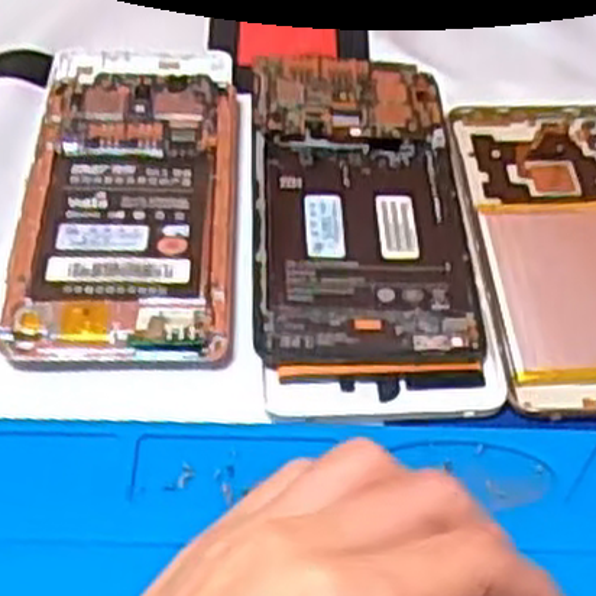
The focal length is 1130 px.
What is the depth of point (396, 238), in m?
0.386
